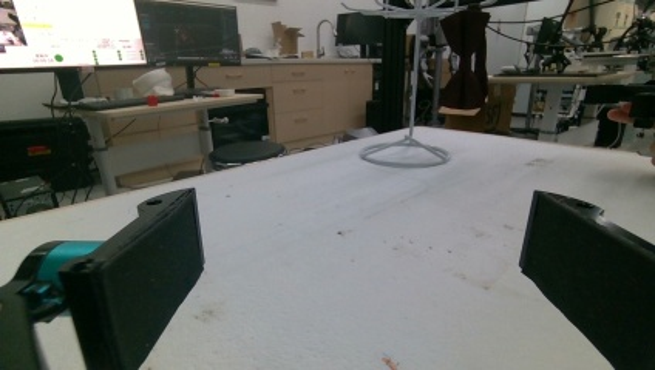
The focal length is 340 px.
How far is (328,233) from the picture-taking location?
0.952 ft

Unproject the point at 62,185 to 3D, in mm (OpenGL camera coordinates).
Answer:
(-1794, -5, -2249)

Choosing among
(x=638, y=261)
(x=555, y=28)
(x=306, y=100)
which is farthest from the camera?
(x=306, y=100)

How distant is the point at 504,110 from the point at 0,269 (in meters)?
2.792

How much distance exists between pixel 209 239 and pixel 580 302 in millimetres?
265

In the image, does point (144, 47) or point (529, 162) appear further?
point (144, 47)

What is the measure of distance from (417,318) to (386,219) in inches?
5.12

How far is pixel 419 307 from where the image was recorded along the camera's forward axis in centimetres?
20.0

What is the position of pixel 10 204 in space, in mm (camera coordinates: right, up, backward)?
(-1231, -75, -1290)

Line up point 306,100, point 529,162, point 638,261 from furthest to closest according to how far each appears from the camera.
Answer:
1. point 306,100
2. point 529,162
3. point 638,261

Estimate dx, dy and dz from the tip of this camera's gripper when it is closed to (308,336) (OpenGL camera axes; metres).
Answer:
(-0.020, -0.075, -0.067)

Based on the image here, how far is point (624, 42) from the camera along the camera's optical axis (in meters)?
2.124

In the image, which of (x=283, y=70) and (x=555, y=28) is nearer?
(x=555, y=28)

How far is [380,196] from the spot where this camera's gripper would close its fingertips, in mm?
261

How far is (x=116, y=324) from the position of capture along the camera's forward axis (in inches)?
2.14

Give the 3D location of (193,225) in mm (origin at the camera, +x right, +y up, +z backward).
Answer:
(-34, -10, -86)

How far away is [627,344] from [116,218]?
37.9 cm

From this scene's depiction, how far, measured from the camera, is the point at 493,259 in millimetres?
245

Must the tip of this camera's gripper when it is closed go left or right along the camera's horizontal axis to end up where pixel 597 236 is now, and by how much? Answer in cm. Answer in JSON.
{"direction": "right", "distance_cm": 4.7}

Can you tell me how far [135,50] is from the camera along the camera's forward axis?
1.557m

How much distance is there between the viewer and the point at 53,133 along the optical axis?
2130 millimetres

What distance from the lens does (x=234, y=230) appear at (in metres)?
0.301

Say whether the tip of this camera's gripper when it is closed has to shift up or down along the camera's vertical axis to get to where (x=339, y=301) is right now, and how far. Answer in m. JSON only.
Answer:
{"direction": "down", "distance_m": 0.064}

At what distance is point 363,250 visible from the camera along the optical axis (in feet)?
0.863

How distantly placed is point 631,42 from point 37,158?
12.654ft

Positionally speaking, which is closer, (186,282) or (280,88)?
(186,282)

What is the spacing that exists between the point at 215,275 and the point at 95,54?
164.0cm
